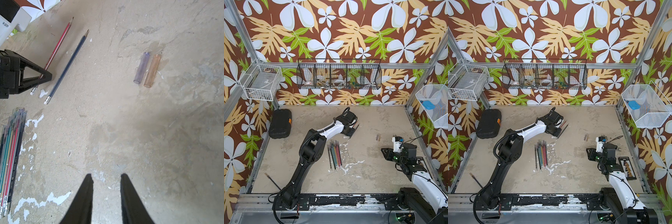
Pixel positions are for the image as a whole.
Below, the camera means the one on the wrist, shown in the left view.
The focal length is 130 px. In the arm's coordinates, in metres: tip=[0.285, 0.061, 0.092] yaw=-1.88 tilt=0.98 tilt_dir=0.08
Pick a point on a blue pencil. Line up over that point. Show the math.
Blue pencil: at (69, 63)
Where the gripper would land: (139, 177)
Error right in the picture ~ -0.137 m
Error up in the picture ~ 0.211 m
Picture right, in the arm's axes = (cos(yaw), sin(yaw)) = (cos(-1.88), sin(-1.88)) = (-0.304, -0.953)
Picture up, in the arm's axes = (-sin(yaw), cos(yaw)) = (0.953, -0.304)
Move = error right * picture right + error up * picture up = -0.137 * (-0.304, -0.953) + 0.211 * (0.953, -0.304) = (0.243, 0.066) m
Goal = tip + move = (0.285, 0.061) + (0.243, 0.066) = (0.528, 0.127) m
Distance to move = sqrt(0.243**2 + 0.066**2) = 0.252 m
Lined up before moving (within 0.02 m)? 0.252 >= 0.02, so no
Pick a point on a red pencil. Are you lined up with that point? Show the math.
Red pencil: at (58, 45)
Where the gripper would land: (139, 177)
Error right in the picture ~ -0.177 m
Error up in the picture ~ 0.278 m
Picture right, in the arm's axes = (cos(yaw), sin(yaw)) = (cos(-1.88), sin(-1.88)) = (-0.304, -0.953)
Picture up, in the arm's axes = (-sin(yaw), cos(yaw)) = (0.953, -0.304)
Move = error right * picture right + error up * picture up = -0.177 * (-0.304, -0.953) + 0.278 * (0.953, -0.304) = (0.319, 0.084) m
Goal = tip + move = (0.285, 0.061) + (0.319, 0.084) = (0.604, 0.145) m
Distance to move = sqrt(0.319**2 + 0.084**2) = 0.330 m
Lined up (within 0.02 m)? 0.330 >= 0.02, so no
